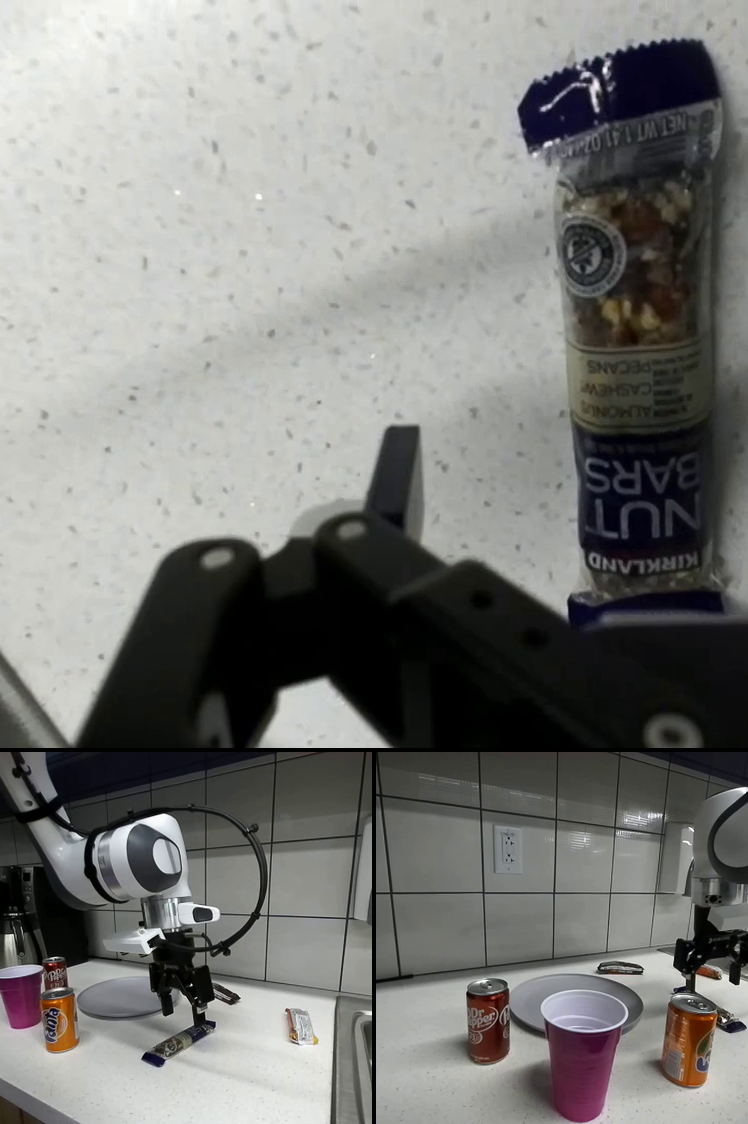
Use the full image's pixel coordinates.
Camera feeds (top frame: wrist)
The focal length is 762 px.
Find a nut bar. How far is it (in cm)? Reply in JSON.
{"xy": [640, 333], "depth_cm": 18.4}
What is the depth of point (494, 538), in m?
0.229
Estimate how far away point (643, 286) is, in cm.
18.0
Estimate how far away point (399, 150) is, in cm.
19.0
